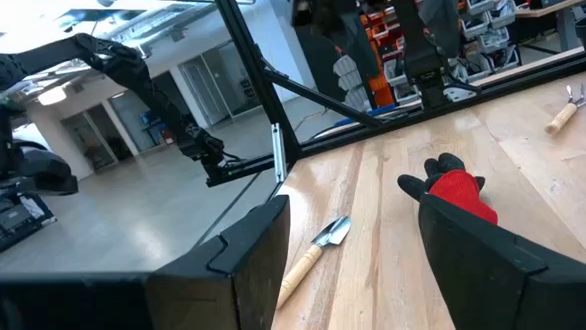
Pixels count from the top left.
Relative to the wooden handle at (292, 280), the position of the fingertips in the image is higher.
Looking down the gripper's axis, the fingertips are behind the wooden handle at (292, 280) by 20.4 cm.
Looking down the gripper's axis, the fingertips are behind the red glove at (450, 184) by 21.0 cm.
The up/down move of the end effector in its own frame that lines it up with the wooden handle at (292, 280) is 21.9 cm down.
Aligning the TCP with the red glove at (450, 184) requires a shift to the right.
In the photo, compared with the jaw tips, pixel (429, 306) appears lower.
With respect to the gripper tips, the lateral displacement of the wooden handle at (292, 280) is 4.5 cm left.
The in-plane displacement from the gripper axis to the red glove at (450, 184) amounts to 12.4 cm right and 9.6 cm down.
